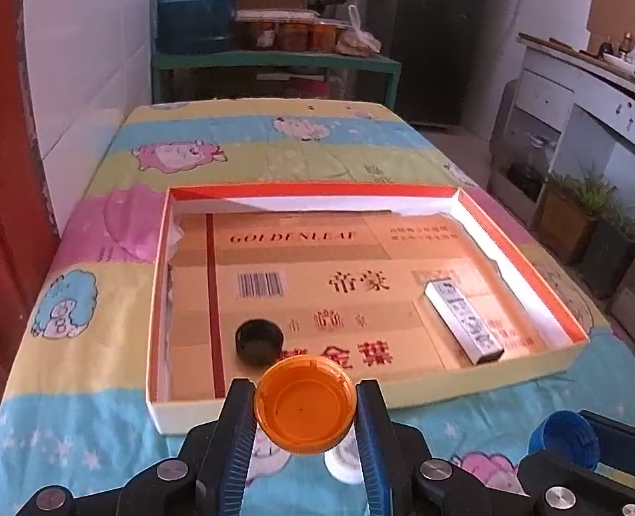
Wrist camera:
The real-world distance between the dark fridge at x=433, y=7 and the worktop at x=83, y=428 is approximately 98 inches.
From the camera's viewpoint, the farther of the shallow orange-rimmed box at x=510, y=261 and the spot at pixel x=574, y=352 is the shallow orange-rimmed box at x=510, y=261.
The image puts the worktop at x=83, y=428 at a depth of 8 inches.
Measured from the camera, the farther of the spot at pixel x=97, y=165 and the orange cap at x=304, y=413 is the spot at pixel x=97, y=165.
